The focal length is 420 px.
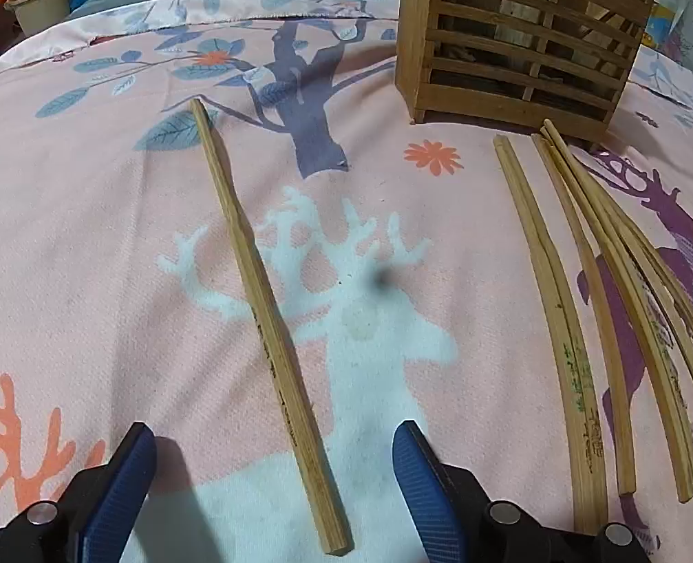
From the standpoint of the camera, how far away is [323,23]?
322 mm

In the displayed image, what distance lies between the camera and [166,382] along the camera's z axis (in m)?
0.122

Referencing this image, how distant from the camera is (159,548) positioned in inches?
3.59

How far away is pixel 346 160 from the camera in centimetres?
19.8

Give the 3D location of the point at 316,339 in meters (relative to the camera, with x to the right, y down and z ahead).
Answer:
(-0.010, 0.019, 0.139)

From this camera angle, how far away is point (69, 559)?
0.049 meters

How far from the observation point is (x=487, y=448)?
0.123 m

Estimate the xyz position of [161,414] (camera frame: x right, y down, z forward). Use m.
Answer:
(-0.056, 0.041, 0.116)

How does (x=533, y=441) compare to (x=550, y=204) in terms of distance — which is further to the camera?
(x=550, y=204)

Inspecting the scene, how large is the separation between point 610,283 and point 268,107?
0.652 ft

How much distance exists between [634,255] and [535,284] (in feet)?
0.262

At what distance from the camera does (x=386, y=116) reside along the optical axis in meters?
0.230

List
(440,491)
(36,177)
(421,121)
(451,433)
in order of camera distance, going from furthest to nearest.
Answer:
1. (421,121)
2. (36,177)
3. (451,433)
4. (440,491)

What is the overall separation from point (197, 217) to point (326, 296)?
0.211 feet

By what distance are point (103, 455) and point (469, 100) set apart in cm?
24.9

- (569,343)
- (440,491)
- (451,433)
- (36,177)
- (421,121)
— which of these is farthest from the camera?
(421,121)

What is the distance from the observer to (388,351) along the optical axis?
14.0cm

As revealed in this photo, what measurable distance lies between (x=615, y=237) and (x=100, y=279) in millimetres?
243

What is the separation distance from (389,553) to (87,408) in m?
0.104

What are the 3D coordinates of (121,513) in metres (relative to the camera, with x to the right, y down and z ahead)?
(-0.047, 0.050, 0.072)

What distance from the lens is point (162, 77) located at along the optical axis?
0.805 feet

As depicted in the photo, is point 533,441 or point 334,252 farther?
point 334,252

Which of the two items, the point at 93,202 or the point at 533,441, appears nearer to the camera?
the point at 533,441
